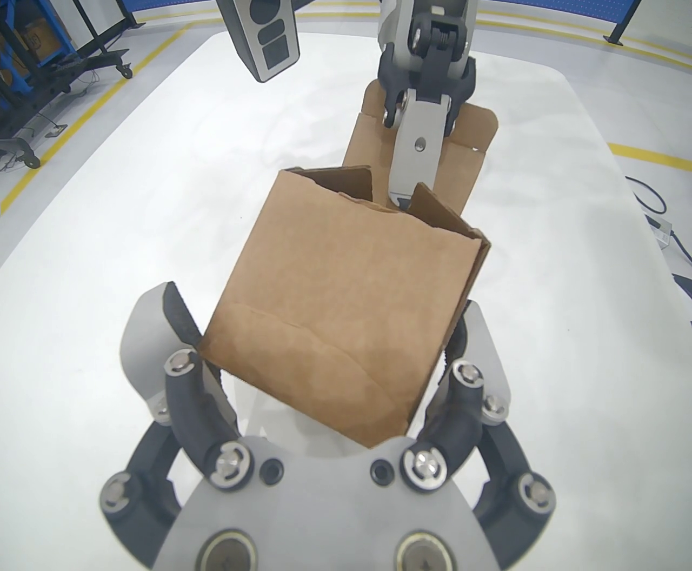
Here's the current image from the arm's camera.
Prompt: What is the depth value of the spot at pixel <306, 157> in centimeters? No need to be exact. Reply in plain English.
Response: Estimated at 27 centimetres.

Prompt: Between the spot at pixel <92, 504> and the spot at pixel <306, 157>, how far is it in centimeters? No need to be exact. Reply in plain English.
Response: roughly 32 centimetres

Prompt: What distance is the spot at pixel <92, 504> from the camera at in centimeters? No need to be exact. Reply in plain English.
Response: Estimated at 13 centimetres.

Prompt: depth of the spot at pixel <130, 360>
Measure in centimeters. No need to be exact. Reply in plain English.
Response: It's 8 centimetres away.

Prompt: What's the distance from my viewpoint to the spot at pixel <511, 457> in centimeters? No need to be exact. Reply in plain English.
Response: I'd say 7 centimetres.

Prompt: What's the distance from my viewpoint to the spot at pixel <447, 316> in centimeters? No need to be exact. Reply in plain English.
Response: 9 centimetres or so.

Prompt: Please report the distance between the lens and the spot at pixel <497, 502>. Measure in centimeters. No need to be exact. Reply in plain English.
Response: About 6 centimetres from the camera.

